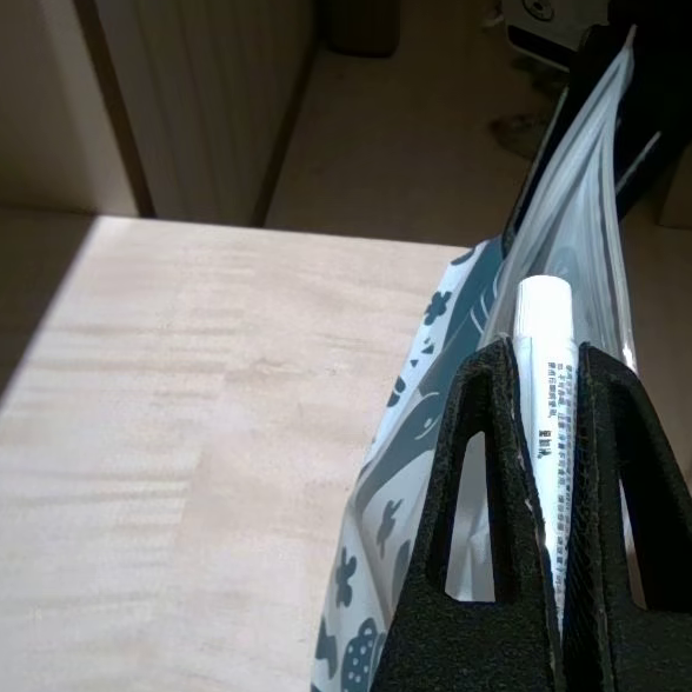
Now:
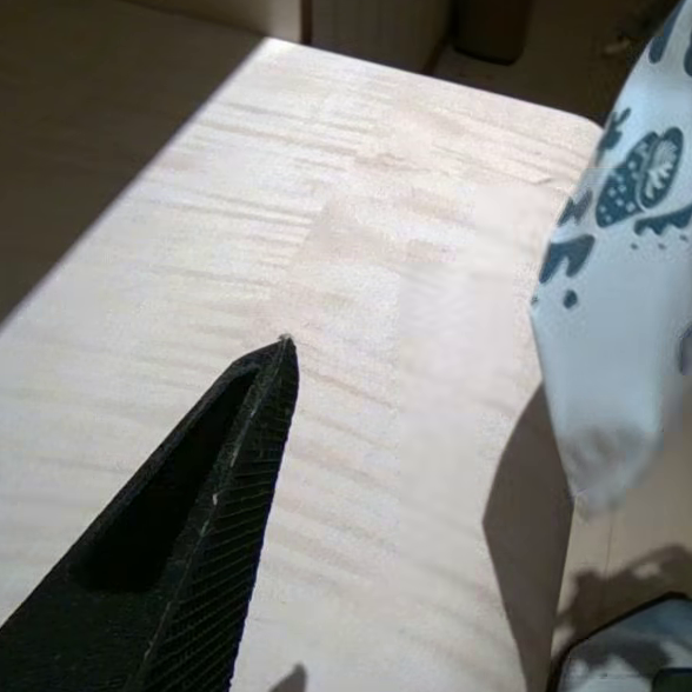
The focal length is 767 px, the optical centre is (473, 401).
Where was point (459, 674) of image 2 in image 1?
out of view
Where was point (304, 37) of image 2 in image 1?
[140, 203]
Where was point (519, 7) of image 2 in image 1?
out of view
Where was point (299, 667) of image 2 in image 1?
out of view
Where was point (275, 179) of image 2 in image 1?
[136, 431]
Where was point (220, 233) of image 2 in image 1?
[80, 532]
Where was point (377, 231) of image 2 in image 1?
[265, 479]
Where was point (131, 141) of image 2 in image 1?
out of view
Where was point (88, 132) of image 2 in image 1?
out of view
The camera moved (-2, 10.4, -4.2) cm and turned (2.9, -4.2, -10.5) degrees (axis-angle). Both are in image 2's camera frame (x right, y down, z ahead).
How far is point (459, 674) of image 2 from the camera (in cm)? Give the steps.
Same point in image 1: out of view, so can't triangulate
Depth: about 21.6 cm
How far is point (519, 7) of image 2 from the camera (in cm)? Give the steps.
Same point in image 1: out of view, so can't triangulate
Depth: about 185.9 cm
